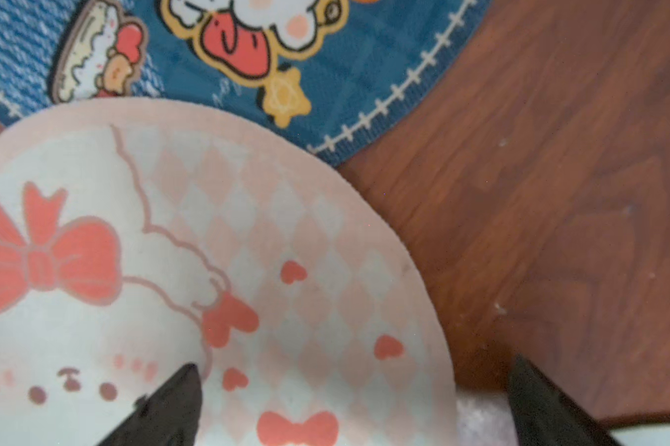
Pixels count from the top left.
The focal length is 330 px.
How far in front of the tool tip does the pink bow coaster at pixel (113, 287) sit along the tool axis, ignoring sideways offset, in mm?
15 mm.
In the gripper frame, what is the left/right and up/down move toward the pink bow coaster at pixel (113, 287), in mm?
75 mm left, 15 mm up.
